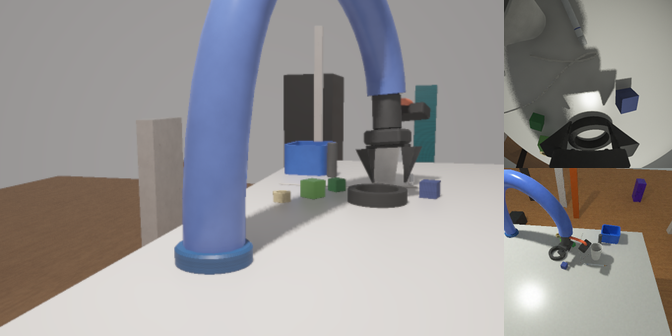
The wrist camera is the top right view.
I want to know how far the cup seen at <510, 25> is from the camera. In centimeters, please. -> 4.0 cm.
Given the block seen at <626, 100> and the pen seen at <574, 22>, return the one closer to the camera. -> The pen.
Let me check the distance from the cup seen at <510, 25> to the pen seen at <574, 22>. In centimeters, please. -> 8.6 cm.
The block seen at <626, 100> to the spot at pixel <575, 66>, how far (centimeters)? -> 9.4 cm.
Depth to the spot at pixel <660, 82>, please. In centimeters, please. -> 16.8 cm.
